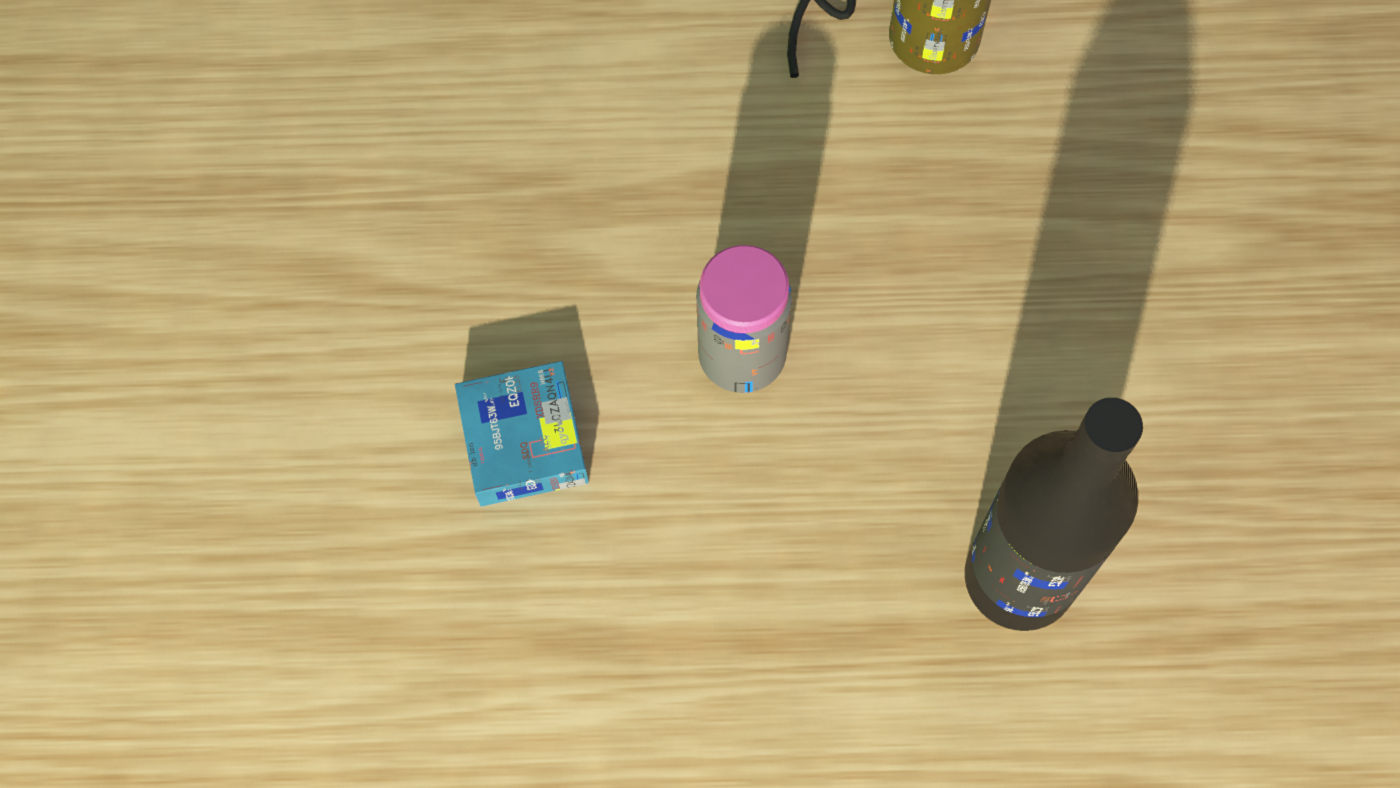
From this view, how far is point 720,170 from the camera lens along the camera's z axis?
129.3 cm

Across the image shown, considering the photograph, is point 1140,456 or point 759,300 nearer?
point 759,300

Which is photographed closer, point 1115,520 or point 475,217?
point 1115,520

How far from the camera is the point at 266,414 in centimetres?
122.9

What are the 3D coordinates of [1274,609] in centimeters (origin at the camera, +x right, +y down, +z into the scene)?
(38.4, 14.4, 117.1)

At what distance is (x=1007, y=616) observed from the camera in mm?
1143

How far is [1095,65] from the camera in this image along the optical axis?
4.333 ft

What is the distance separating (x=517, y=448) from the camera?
1.186 metres

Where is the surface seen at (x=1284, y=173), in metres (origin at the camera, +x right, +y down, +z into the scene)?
(0.429, -0.162, 1.286)

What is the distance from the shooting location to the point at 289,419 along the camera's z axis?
4.027 ft

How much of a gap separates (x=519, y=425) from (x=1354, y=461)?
1.885 feet

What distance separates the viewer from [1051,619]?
1149 millimetres

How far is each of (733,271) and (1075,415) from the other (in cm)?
27.3

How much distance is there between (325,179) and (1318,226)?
28.62 inches

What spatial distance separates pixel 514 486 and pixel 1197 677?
18.52 inches

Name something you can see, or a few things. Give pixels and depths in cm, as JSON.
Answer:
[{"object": "bottle", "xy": [1056, 519], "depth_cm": 97.7}, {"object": "jar", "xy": [743, 318], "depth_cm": 111.9}]

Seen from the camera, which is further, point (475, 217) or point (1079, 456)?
point (475, 217)

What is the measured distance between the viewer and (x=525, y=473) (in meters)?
1.179
